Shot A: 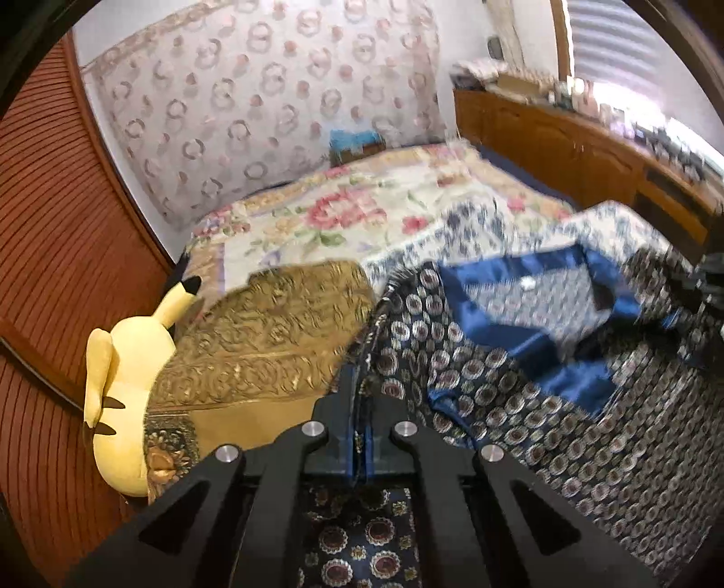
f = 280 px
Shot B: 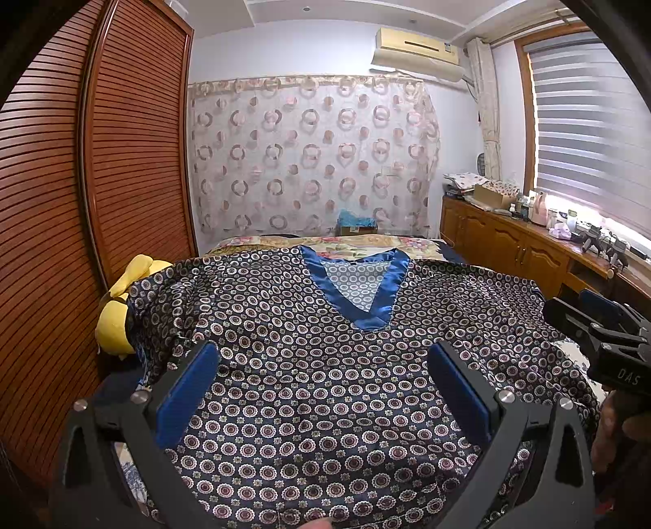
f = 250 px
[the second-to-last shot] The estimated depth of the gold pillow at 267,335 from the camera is 20.0 cm.
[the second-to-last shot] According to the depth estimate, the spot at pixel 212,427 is 15.9 cm from the camera.
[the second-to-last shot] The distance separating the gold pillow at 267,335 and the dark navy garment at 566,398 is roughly 23.7 cm.
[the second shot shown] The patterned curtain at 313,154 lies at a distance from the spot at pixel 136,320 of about 199.9 cm.
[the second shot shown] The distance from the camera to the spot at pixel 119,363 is 52.9 cm.
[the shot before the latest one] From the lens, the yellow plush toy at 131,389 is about 37.2 cm away.
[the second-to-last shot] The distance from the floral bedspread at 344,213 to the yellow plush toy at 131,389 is 81.2 cm.
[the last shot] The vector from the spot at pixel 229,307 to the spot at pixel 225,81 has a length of 226.8 cm.
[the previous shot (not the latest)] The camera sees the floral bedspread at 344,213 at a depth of 92.2 cm.
